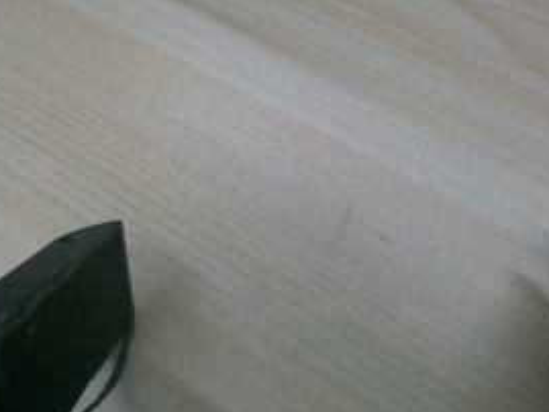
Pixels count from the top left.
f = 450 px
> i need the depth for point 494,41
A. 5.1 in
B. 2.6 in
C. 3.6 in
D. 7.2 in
A
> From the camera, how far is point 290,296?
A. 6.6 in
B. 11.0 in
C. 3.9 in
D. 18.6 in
C
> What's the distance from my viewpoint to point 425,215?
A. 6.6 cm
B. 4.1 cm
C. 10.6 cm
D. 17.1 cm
C
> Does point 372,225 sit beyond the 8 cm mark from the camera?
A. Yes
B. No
A
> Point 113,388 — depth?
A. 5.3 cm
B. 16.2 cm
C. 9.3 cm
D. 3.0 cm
C
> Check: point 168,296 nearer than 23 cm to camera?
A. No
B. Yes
B
